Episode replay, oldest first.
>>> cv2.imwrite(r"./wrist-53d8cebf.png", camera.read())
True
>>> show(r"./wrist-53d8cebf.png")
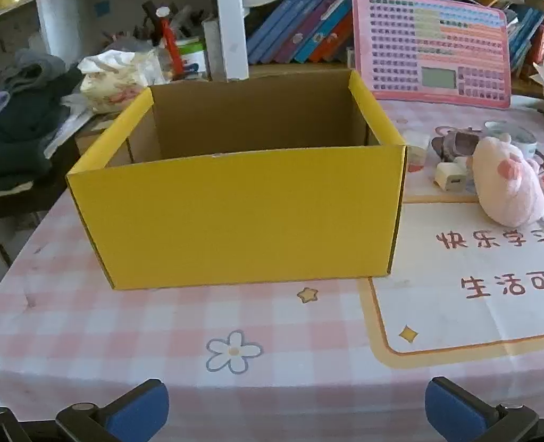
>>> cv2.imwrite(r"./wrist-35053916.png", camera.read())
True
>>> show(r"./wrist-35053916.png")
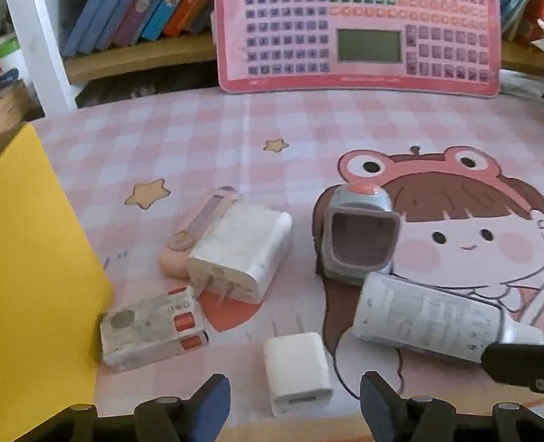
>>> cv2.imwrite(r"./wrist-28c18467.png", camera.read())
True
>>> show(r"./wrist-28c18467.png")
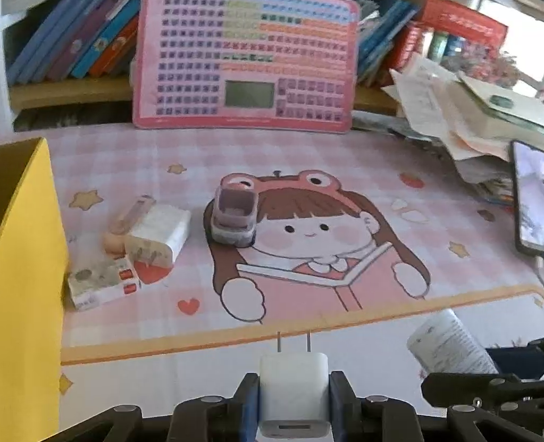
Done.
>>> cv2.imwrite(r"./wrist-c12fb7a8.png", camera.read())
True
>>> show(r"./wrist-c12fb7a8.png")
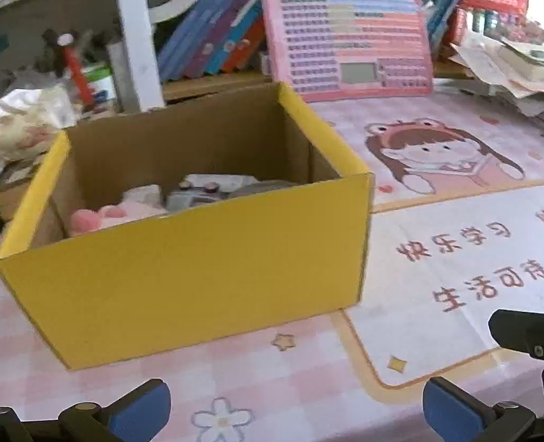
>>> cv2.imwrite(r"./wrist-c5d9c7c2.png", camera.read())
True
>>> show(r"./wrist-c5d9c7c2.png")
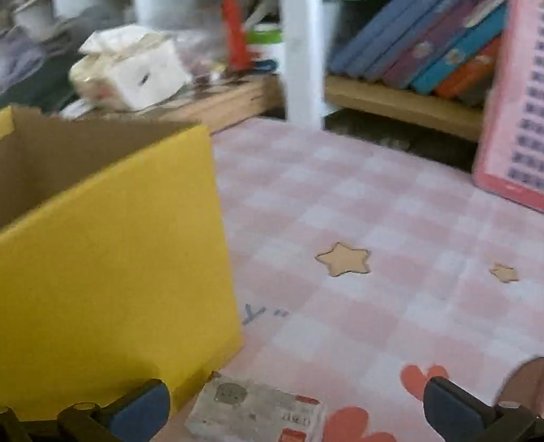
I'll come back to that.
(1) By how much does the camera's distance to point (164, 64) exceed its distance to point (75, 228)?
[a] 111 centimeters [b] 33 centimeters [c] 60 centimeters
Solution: b
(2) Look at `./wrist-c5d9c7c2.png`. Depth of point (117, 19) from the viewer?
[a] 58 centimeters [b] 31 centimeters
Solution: a
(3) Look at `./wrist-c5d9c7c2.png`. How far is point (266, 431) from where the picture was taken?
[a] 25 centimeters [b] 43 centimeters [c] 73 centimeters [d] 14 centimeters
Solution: d
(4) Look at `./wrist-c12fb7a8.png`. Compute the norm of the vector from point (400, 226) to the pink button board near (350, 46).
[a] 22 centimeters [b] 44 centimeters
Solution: b
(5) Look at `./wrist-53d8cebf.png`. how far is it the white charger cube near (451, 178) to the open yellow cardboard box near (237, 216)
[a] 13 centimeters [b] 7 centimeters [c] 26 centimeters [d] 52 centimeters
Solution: c
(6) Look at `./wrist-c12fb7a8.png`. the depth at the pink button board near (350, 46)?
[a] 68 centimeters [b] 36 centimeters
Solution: a
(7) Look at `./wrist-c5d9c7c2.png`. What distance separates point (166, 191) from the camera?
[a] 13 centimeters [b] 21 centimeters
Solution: a
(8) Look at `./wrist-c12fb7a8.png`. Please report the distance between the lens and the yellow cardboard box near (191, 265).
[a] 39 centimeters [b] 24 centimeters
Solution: b
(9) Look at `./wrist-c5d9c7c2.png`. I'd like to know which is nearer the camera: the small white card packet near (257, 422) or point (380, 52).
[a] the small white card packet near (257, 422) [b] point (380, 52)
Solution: a
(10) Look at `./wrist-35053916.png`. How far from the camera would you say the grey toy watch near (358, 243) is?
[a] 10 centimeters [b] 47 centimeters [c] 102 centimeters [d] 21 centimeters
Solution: d
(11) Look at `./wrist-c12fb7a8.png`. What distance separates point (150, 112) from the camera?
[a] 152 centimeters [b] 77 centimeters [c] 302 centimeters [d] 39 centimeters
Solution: d
